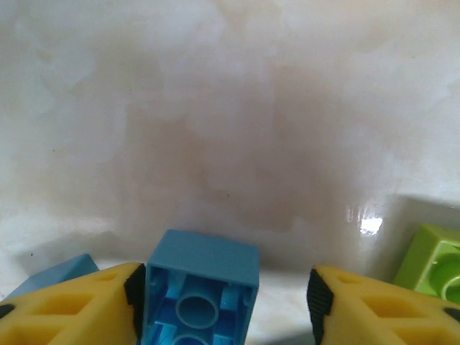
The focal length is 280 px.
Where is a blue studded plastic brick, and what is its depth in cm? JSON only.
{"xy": [202, 278], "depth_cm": 8.5}
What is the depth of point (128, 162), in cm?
9.5
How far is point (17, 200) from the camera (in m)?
0.105
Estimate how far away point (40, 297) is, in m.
0.067
